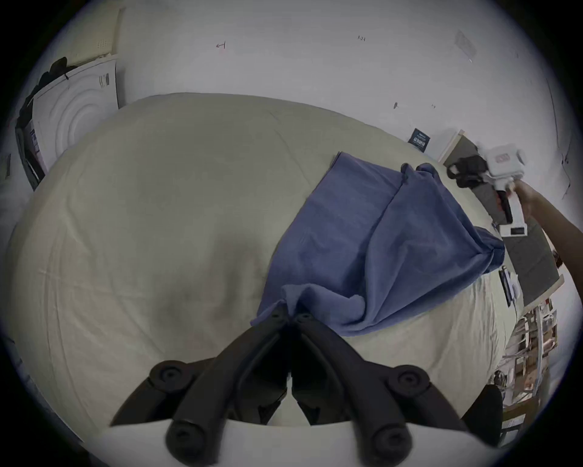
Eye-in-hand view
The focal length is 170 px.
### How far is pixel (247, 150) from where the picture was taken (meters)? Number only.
0.261

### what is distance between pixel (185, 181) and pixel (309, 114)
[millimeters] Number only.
560

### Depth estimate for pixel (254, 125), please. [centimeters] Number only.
34.4

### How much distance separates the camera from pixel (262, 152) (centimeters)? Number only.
26.8

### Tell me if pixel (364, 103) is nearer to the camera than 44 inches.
yes

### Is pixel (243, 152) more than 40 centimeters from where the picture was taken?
no

